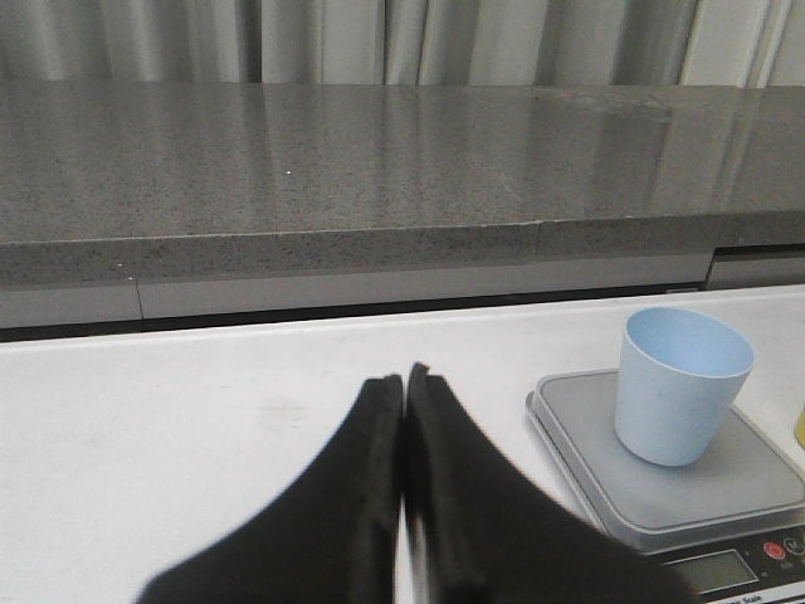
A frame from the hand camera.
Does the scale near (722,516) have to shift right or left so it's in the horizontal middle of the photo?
left
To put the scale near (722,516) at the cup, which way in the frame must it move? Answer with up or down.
up
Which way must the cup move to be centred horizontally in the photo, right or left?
left
